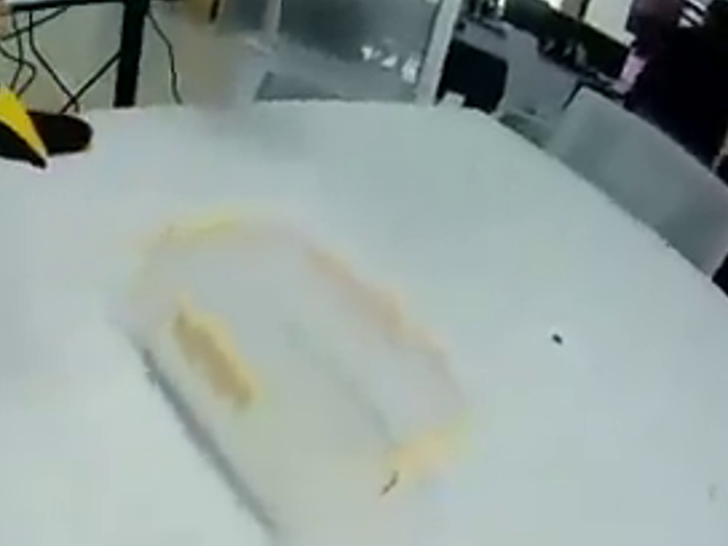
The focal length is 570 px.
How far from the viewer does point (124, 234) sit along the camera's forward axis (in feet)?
1.322

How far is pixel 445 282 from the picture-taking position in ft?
1.645

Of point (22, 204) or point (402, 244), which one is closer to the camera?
point (22, 204)

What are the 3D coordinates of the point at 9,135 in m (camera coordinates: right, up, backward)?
(-0.171, 0.074, -0.234)

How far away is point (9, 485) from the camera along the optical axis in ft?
0.694

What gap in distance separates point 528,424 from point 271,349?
0.193m

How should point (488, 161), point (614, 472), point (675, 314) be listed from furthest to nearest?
point (488, 161)
point (675, 314)
point (614, 472)

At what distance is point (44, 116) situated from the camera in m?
0.474

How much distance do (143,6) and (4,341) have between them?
0.678 m

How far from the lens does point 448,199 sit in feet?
2.191

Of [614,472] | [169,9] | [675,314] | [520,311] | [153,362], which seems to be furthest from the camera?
[169,9]

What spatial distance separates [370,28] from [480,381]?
106.4 cm

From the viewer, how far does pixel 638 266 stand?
0.750m

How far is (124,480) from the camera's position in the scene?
0.241 metres

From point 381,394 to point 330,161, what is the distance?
1.159 ft

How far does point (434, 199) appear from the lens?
650mm

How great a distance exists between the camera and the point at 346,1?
1210mm

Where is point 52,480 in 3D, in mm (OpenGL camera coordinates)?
(-145, -100, -224)

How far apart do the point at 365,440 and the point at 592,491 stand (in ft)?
0.579

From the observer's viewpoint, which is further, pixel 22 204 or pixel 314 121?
pixel 314 121

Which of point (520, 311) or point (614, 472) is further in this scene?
point (520, 311)

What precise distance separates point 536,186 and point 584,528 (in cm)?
61.7

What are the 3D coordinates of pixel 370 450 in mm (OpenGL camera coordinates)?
(7, -102, -316)
